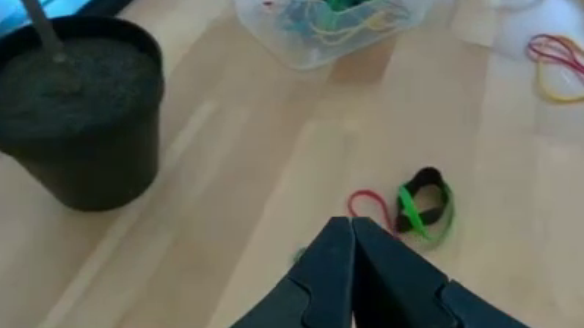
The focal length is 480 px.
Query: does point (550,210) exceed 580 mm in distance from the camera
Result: No
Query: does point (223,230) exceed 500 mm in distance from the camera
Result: No
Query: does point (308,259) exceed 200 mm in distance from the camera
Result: No
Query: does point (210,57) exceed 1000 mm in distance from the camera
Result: No
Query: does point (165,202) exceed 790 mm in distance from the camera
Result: No
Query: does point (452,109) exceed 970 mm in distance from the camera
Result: No
